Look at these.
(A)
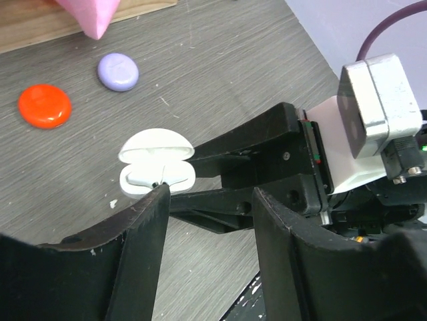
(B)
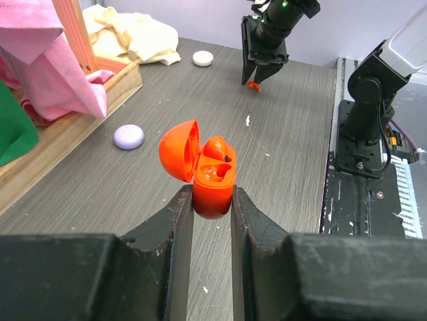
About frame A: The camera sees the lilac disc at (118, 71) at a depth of 32.1 centimetres.
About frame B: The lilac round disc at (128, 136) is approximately 4.8 centimetres in width.
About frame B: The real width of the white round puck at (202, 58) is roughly 4.9 centimetres.
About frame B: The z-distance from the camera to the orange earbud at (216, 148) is 14.3 centimetres.
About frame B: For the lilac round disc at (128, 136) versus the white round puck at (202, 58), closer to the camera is the lilac round disc.
